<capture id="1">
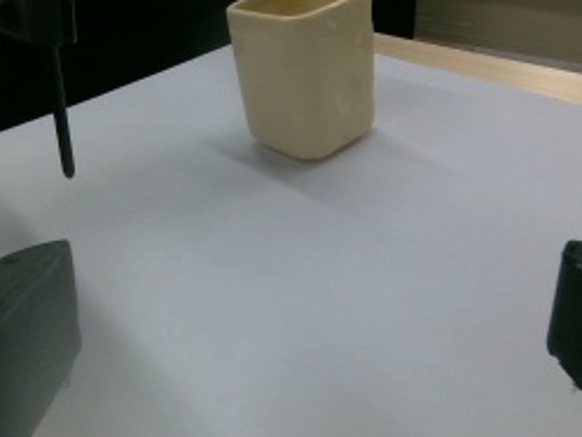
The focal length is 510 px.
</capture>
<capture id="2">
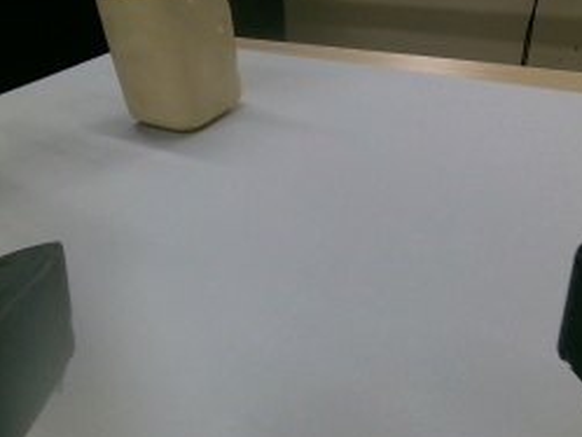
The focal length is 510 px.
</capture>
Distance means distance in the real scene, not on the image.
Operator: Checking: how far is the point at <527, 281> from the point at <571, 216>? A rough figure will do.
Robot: 62 millimetres.
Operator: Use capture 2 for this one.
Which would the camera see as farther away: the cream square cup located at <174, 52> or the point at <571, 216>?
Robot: The cream square cup located at <174, 52>.
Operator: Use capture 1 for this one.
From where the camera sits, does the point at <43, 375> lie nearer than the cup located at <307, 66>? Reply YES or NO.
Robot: YES.
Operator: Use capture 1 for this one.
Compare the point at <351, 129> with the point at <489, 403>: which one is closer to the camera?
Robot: The point at <489, 403>.
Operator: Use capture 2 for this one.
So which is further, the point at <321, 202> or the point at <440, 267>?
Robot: The point at <321, 202>.
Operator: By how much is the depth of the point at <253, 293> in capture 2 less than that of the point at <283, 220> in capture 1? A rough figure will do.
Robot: 82 millimetres.
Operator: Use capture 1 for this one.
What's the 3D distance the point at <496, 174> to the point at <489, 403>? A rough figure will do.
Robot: 177 millimetres.
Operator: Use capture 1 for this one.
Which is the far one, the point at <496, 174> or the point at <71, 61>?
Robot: The point at <71, 61>.
